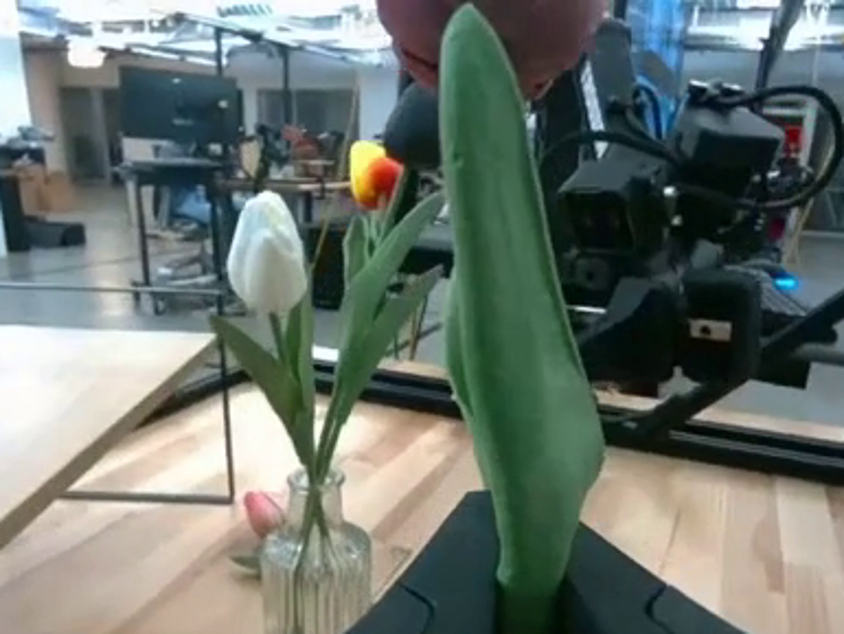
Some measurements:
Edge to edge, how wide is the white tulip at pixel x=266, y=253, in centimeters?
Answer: roughly 3.1 cm
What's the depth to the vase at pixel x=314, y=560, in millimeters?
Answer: Looks like 381 mm.
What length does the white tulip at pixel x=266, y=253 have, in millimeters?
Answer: 46 mm, roughly.
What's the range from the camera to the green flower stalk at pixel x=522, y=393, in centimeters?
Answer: The depth is 8.1 cm.
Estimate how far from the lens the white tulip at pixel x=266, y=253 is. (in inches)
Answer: It's 11.1 in away.
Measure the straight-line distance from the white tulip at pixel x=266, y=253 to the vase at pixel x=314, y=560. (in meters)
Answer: It comes to 0.174 m.
